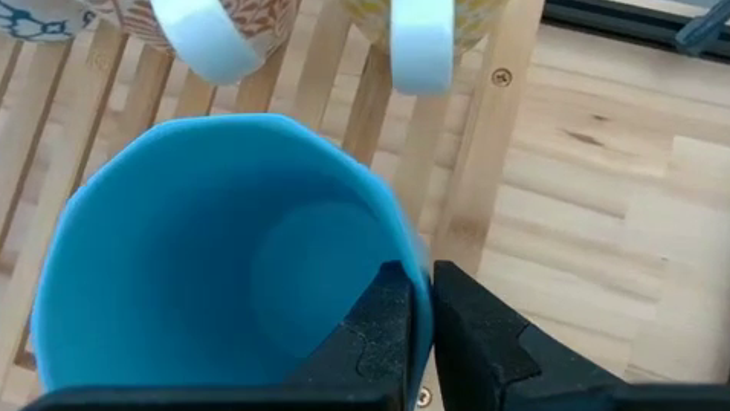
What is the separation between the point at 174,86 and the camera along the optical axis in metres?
0.239

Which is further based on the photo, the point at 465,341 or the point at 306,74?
the point at 306,74

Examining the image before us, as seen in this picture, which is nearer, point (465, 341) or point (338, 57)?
point (465, 341)

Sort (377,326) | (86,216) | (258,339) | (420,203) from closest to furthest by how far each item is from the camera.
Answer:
(377,326) < (86,216) < (258,339) < (420,203)

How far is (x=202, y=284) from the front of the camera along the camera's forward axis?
15.8 cm

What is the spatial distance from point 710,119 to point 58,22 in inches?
16.79

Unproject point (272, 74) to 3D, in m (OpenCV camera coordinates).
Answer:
(-0.043, -0.061, 0.230)

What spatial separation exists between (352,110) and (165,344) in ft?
0.411

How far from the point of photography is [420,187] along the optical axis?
0.212 m

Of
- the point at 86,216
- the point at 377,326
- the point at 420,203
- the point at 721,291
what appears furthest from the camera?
the point at 721,291

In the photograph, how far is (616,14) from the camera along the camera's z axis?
1.206ft

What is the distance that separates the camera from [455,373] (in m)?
0.083

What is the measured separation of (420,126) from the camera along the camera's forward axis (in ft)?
0.707

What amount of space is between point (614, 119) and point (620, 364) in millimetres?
182

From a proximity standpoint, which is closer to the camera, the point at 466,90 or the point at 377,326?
the point at 377,326

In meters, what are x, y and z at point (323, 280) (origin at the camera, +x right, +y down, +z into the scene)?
(-0.015, 0.027, 0.181)

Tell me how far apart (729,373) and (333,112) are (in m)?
0.339

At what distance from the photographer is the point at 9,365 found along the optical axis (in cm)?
22.9

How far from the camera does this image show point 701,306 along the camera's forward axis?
0.351 meters

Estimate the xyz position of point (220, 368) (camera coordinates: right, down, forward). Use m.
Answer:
(-0.044, 0.049, 0.151)

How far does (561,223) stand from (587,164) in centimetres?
5.0

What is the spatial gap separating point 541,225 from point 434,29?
0.279m

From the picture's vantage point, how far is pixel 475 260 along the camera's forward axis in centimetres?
20.8
